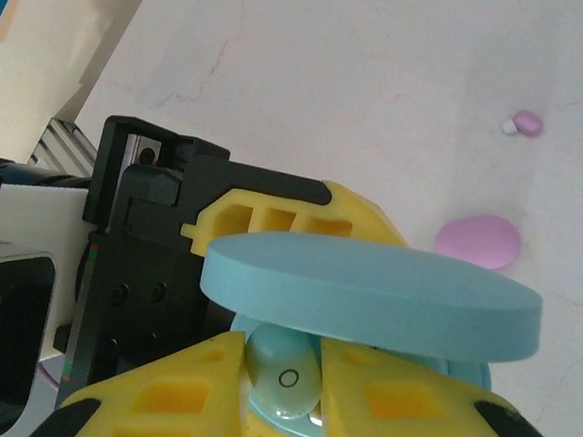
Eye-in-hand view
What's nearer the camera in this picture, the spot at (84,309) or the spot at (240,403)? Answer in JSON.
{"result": "spot at (240,403)"}

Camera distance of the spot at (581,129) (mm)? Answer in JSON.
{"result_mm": 315}

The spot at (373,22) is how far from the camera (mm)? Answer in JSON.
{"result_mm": 408}

